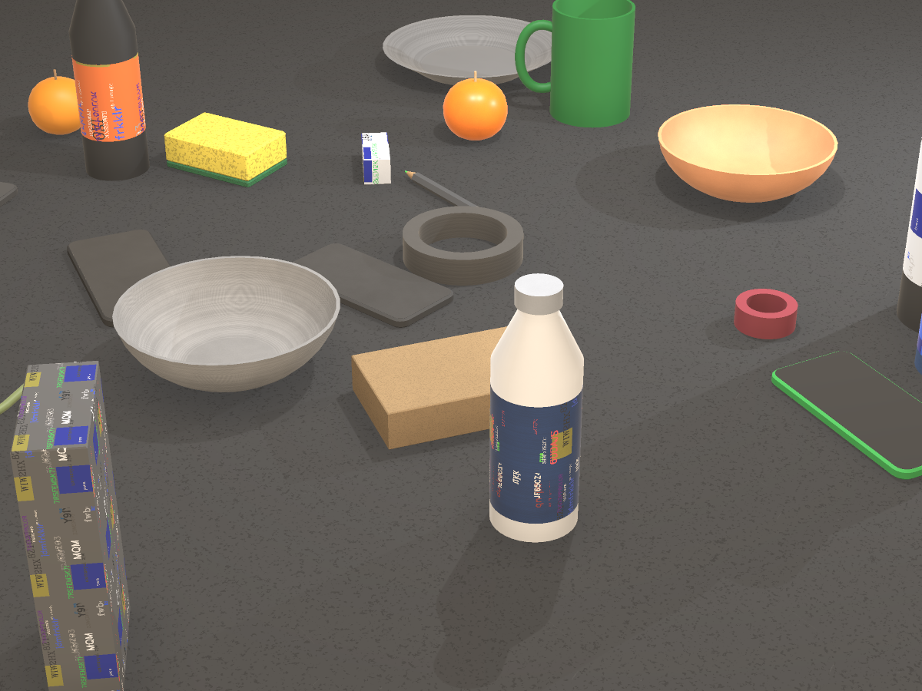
### Estimate the camera's range to the point at column 797, row 374. Roughly is fine. Write numbers in words.
One hundred twenty-seven centimetres.

### The sponge at column 226, row 149 is less than 70 centimetres from camera, true?
No.

### What's the depth to the bowl at column 227, row 321? Roughly is fine. Write numbers in words.
One hundred thirty-four centimetres.

### Is the point at column 211, row 78 further away from the camera than the box at column 427, row 388?
Yes.

### From where the camera stands, is the point at column 140, row 176 or the point at column 354, row 521 closer?
The point at column 354, row 521.

